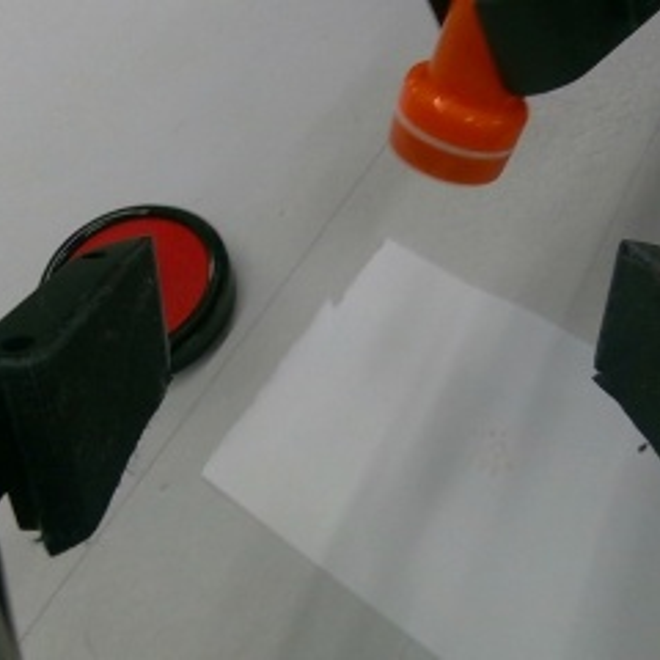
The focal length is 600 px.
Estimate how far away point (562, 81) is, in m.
0.106
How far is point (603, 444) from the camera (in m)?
0.177
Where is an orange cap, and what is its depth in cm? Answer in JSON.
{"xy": [457, 119], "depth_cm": 11.2}
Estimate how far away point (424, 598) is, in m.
0.161
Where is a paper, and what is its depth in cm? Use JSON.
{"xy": [430, 455], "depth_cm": 18.0}
